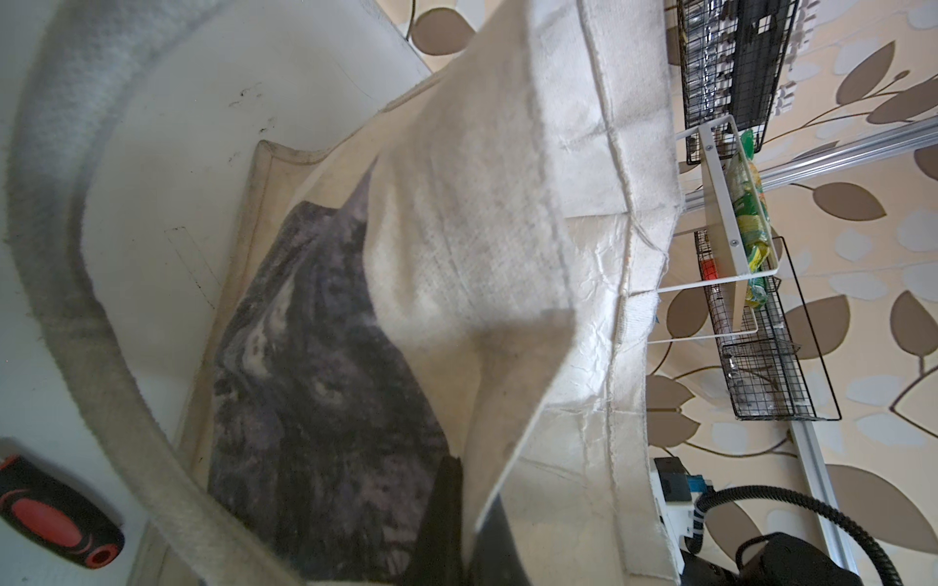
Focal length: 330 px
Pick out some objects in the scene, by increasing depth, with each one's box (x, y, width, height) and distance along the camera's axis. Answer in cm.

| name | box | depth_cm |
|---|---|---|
| black wire basket | [677, 0, 121, 164] | 36.2 |
| green yellow package | [725, 130, 46, 179] | 39.8 |
| black wire basket | [695, 230, 147, 190] | 62.9 |

